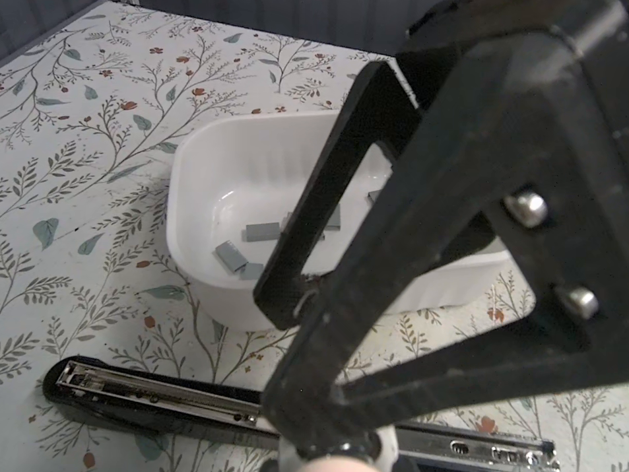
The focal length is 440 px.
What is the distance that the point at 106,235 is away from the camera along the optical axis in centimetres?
36.1

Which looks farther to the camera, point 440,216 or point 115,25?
point 115,25

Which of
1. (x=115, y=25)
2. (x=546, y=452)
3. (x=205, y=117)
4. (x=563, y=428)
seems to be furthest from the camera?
(x=115, y=25)

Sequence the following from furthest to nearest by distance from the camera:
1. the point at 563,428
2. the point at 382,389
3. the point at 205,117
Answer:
the point at 205,117
the point at 563,428
the point at 382,389

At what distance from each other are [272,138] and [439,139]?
1.020ft

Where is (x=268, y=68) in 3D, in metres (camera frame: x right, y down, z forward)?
(-0.054, -0.191, 0.544)

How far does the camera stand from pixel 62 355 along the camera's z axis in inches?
11.57

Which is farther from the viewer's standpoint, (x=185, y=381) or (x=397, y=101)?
(x=185, y=381)

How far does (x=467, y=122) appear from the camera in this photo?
0.068 m

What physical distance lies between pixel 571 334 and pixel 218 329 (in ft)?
0.833

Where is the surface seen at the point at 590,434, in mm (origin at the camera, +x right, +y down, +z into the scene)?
(171, 114, 269)

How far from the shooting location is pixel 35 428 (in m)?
0.264

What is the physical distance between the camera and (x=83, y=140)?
1.439 ft

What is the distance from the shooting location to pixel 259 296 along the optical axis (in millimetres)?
136

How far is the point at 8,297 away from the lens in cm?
32.0

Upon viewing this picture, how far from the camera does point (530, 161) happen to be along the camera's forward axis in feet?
0.218

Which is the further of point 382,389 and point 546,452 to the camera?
point 546,452

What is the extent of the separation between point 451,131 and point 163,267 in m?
0.305

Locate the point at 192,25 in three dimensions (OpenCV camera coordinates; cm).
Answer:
(-16.5, -26.8, 60.9)

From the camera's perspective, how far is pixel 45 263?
341mm

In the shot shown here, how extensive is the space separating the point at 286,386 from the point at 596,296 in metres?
0.061

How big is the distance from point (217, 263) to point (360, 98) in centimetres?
23.7
